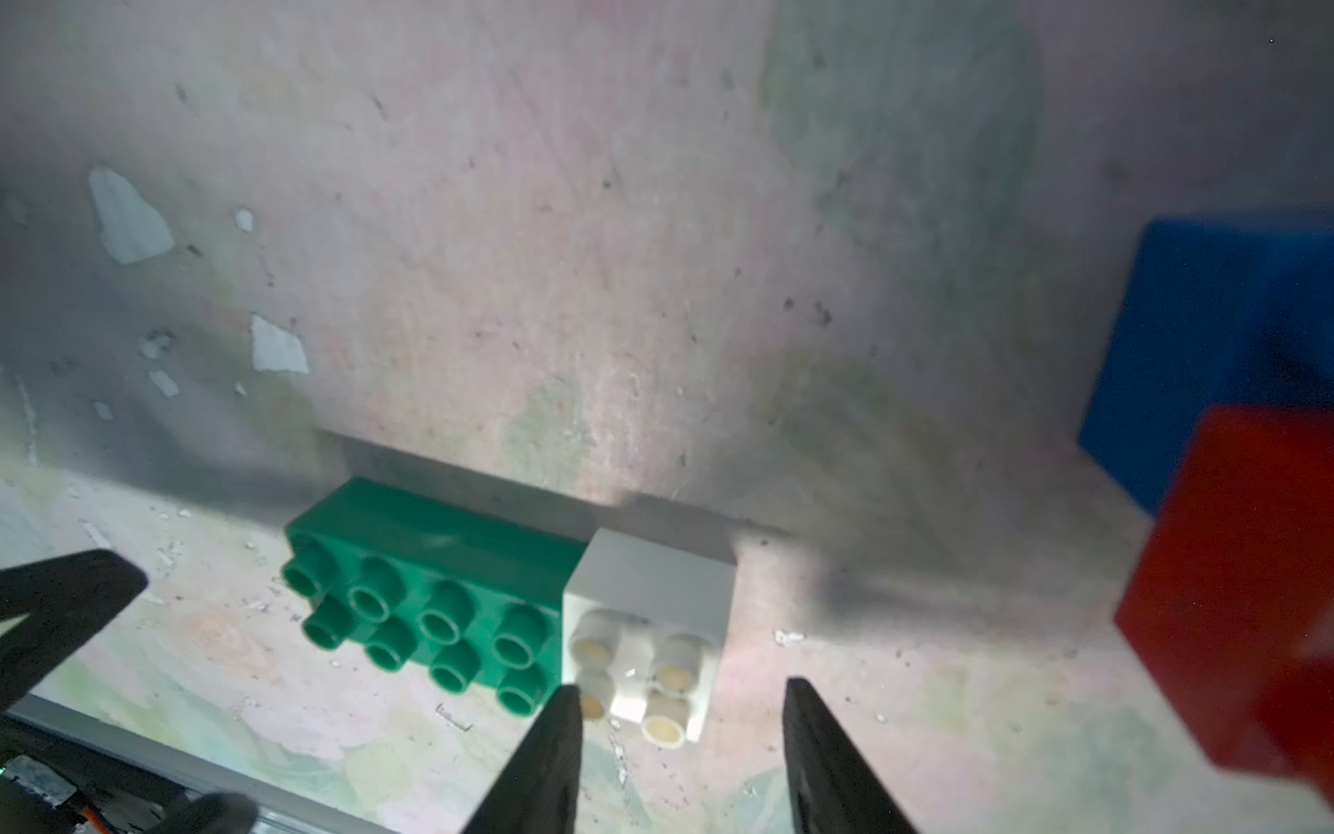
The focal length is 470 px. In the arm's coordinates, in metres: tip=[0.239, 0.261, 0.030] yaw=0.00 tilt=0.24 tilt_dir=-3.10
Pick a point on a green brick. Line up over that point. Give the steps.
Green brick: at (424, 580)
Spot straight below the gripper: (672, 693)
Offset right in the picture ≈ -0.053 m
Offset up in the picture ≈ 0.017 m
Picture right, in the arm's axes = (cos(yaw), sin(yaw)) = (cos(0.00), sin(0.00)) = (1.000, 0.000)
Picture up, in the arm's axes = (-sin(yaw), cos(yaw)) = (0.000, 1.000)
Move = offset right × picture right + offset up × picture up = -0.053 × (1.000, 0.000) + 0.017 × (0.000, 1.000) = (-0.053, 0.017) m
Goal = tip + move = (0.239, 0.261) + (-0.053, 0.017) = (0.186, 0.278) m
Distance to move = √((-0.053)² + 0.017²) = 0.056 m
Already lined up (within 0.02 m)? 0.056 ≥ 0.02, so no
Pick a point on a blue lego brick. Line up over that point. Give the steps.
Blue lego brick: at (1225, 325)
Spot straight below the gripper: (672, 693)
Offset right in the picture ≈ 0.060 m
Offset up in the picture ≈ 0.075 m
Picture right, in the arm's axes = (cos(yaw), sin(yaw)) = (cos(0.00), sin(0.00)) = (1.000, 0.000)
Picture up, in the arm's axes = (-sin(yaw), cos(yaw)) = (0.000, 1.000)
Move = offset right × picture right + offset up × picture up = 0.060 × (1.000, 0.000) + 0.075 × (0.000, 1.000) = (0.060, 0.075) m
Goal = tip + move = (0.239, 0.261) + (0.060, 0.075) = (0.299, 0.336) m
Distance to move = √(0.060² + 0.075²) = 0.096 m
Already lined up (within 0.02 m)? 0.096 ≥ 0.02, so no
